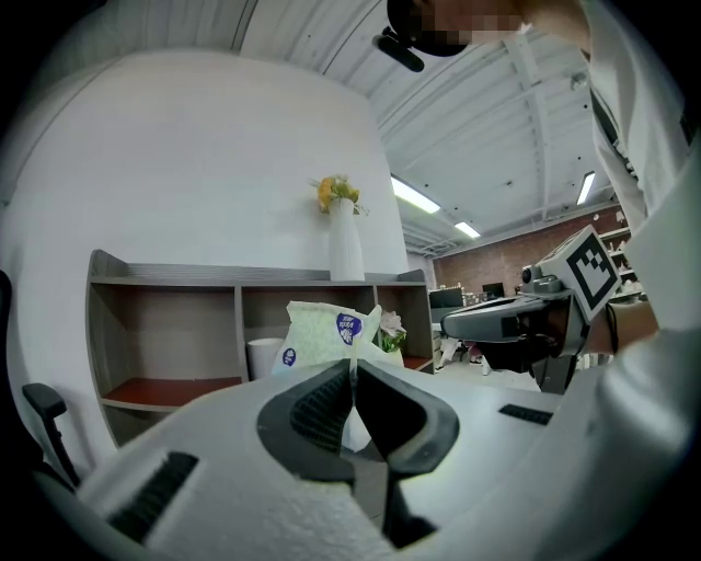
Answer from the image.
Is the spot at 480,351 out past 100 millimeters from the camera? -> Yes.
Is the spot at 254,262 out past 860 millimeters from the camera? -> No.
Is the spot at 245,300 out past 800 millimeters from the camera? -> No.
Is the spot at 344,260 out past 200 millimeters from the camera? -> Yes.
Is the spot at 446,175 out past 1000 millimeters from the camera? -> Yes.
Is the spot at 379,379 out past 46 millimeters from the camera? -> Yes.
